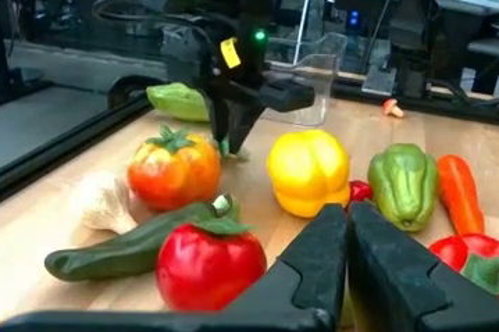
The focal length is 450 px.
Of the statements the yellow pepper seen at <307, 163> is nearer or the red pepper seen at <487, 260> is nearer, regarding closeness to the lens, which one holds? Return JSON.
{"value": "the red pepper is nearer"}
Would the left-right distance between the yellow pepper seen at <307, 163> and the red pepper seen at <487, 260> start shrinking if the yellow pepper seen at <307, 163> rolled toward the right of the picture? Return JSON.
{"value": "yes"}
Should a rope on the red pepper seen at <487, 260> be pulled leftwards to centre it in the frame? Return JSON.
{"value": "yes"}
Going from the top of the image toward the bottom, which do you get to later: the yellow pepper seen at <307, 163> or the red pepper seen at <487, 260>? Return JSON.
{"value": "the red pepper"}
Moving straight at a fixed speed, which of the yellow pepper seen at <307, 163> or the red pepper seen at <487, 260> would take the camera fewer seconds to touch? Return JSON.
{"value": "the red pepper"}
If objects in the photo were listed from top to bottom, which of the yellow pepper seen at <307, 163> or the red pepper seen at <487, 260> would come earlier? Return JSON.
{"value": "the yellow pepper"}
